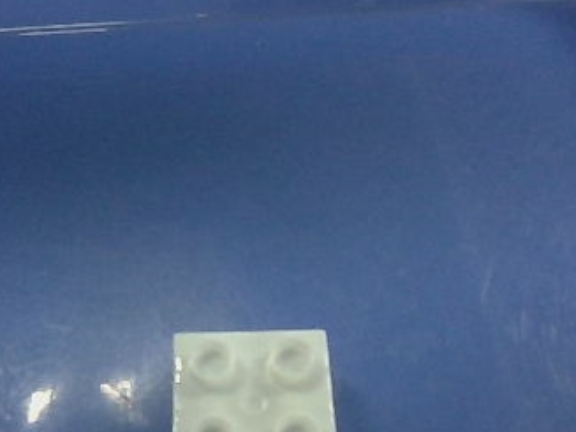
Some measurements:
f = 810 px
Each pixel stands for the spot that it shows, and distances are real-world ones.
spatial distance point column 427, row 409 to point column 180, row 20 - 13.3 centimetres
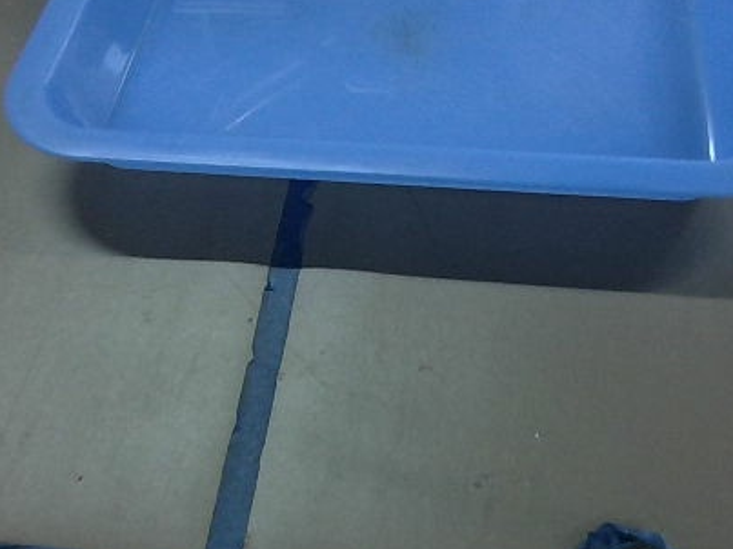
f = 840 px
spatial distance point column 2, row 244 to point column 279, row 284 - 9.9 centimetres
